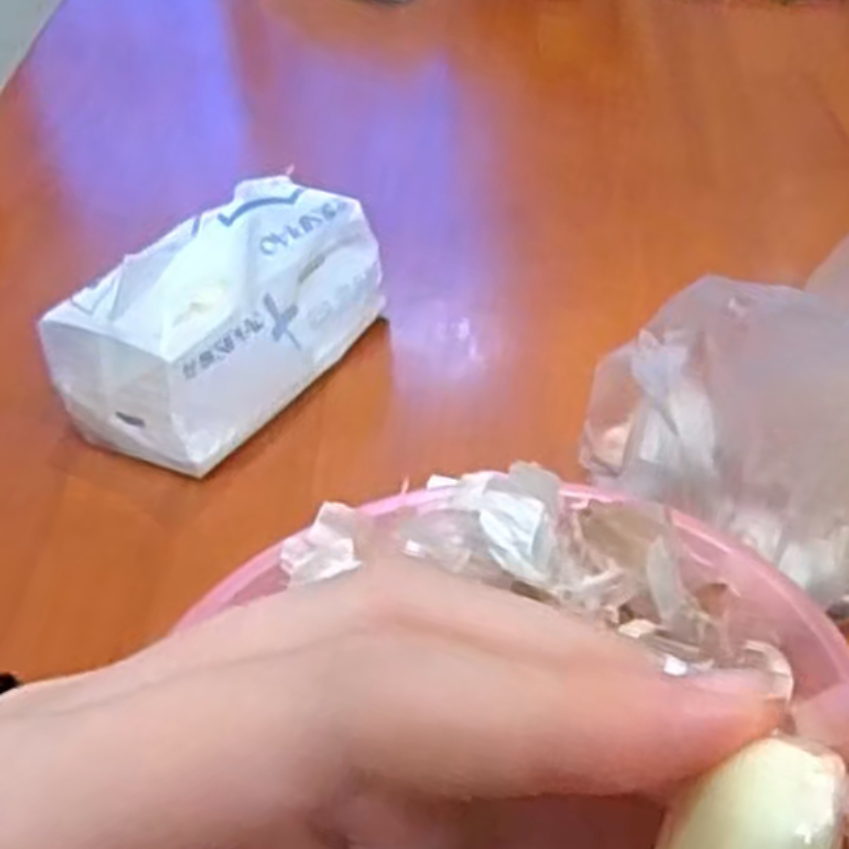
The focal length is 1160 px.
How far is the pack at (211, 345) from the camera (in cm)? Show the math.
Endpoints: (76, 428), (372, 228)
True span ≈ 18.2 cm
Span in the image = √((372 - 76)² + (428 - 228)²) = 357 px
Depth = focal length · true span / span in the image = 1160 · 18.2 / 357 = 59.1 cm
